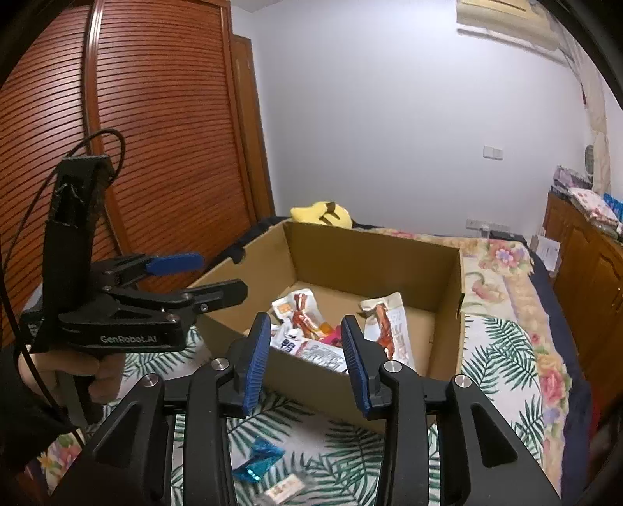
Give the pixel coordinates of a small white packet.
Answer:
[284, 488]

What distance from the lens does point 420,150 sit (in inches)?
60.46

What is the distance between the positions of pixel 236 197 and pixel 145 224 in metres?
0.510

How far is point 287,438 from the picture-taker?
21.4 cm

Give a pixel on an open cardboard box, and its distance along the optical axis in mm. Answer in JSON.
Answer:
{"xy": [373, 253], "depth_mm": 364}

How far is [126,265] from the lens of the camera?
166mm

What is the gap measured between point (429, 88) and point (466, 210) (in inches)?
39.41

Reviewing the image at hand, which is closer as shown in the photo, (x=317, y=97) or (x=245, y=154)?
(x=245, y=154)

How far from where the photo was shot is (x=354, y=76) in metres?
1.428

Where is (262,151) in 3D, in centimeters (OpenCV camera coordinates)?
(-38.4, -97.9, 201.8)

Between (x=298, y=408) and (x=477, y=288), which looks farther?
(x=477, y=288)

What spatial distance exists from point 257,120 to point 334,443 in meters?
2.239

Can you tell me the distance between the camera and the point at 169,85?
62.9 cm

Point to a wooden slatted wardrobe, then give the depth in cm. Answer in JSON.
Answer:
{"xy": [136, 155], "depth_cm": 61.2}

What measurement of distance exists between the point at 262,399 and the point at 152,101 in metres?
0.953

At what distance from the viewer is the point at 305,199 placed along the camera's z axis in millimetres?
2204

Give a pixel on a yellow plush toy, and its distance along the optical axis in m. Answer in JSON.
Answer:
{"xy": [322, 212], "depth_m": 1.037}

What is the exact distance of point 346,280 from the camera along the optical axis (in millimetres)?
415

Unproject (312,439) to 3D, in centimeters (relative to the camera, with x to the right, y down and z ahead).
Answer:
(0.8, 20.1, 21.1)

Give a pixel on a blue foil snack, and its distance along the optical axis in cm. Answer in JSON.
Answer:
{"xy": [258, 459], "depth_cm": 18.8}

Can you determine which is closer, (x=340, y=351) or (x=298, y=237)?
(x=340, y=351)

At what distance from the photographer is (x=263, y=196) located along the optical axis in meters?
2.136
